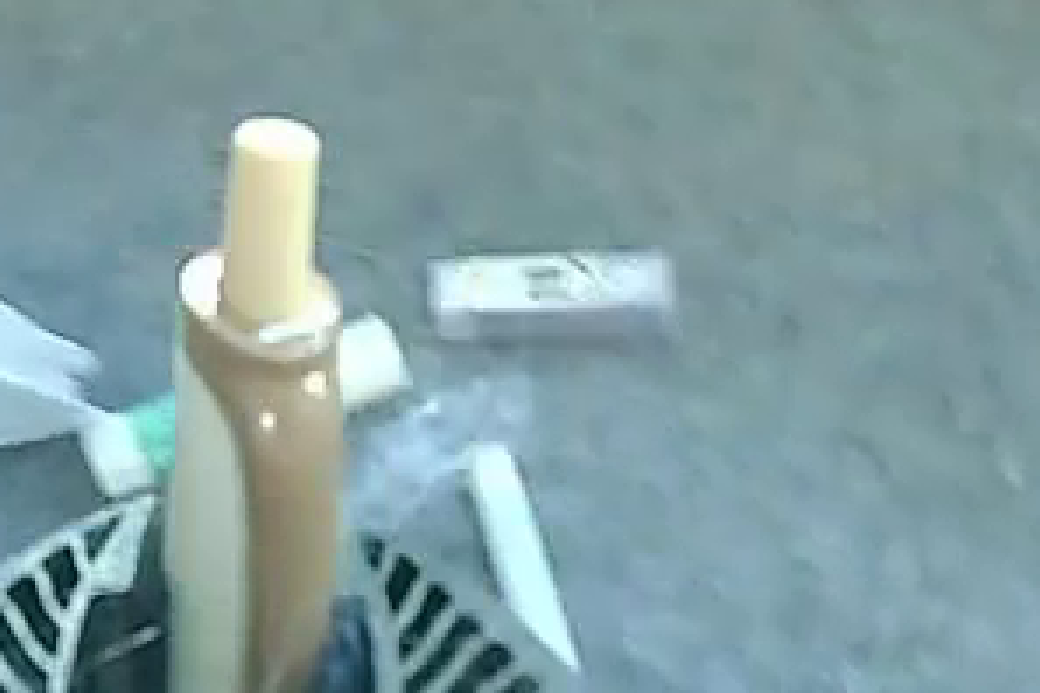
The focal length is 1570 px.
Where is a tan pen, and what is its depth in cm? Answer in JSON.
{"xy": [257, 460], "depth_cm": 11.0}
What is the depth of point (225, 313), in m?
0.108
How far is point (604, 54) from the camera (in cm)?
44.4
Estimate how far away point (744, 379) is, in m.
0.387
